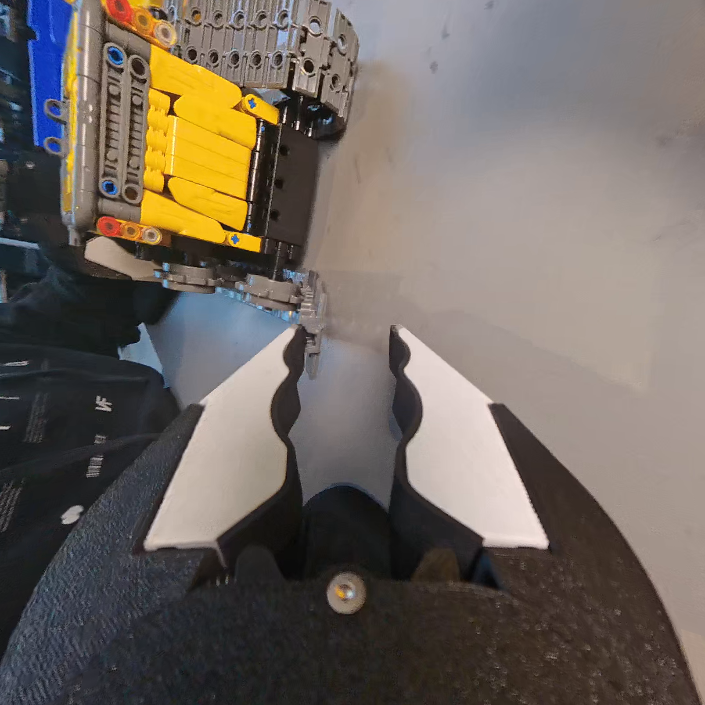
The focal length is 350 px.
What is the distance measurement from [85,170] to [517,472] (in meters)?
0.18

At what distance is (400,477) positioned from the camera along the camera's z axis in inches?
2.87

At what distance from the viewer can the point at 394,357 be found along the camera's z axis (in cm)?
13.1

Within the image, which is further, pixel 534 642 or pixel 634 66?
pixel 634 66

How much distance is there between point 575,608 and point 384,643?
0.03 m

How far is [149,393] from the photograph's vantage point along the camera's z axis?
40.3cm

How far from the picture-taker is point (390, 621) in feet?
0.15

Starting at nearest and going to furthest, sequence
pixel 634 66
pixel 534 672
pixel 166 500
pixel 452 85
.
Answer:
pixel 534 672, pixel 166 500, pixel 634 66, pixel 452 85

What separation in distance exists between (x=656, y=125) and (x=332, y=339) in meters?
0.16

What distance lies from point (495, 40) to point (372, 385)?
15.4 cm

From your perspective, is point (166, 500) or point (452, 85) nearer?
point (166, 500)

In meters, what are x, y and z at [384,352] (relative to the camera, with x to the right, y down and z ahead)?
(0.017, 0.001, 0.183)

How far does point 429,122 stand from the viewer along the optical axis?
16.5 centimetres

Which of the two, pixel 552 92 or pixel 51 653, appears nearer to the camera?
pixel 51 653

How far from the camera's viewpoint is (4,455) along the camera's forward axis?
284 millimetres

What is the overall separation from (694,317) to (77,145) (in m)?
0.22

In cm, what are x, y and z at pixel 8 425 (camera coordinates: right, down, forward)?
(-29.5, 6.4, 30.1)

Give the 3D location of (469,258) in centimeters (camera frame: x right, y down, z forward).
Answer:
(4.9, -3.9, 15.1)

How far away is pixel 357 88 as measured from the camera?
198 millimetres

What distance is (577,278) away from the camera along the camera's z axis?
0.12 m

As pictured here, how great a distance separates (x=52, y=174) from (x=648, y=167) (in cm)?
38.2

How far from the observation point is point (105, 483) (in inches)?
12.11

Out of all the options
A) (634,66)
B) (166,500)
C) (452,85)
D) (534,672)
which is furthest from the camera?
(452,85)
